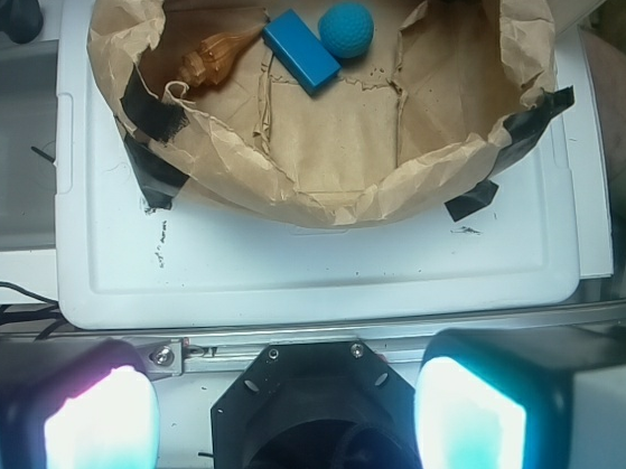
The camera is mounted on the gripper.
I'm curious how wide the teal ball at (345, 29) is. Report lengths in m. About 0.040 meters.
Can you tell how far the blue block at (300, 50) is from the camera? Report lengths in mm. About 274 millimeters.
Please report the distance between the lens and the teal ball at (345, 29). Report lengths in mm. About 257 millimeters.
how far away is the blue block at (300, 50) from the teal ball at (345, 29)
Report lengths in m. About 0.036 meters.
